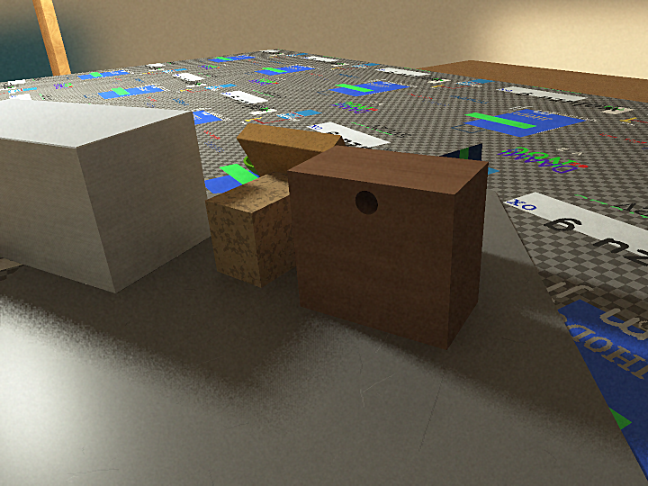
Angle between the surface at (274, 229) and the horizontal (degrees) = 90 deg
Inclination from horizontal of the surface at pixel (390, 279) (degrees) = 90 deg
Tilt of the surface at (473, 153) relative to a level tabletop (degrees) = 90 deg
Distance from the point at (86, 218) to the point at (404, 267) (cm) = 22.0 cm
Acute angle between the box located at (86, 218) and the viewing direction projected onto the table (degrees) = 58 deg
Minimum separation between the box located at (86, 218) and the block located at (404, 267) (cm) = 13.2 cm
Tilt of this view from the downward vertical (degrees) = 64 deg
